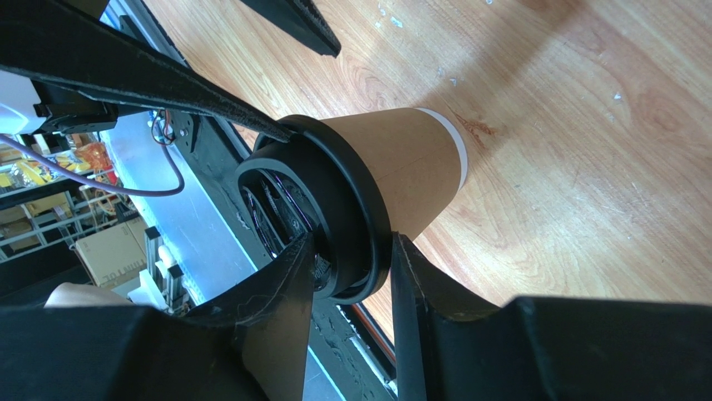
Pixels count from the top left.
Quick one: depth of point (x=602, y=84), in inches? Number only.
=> 5.7
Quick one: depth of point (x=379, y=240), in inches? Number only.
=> 5.3
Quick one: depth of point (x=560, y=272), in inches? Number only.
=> 7.4
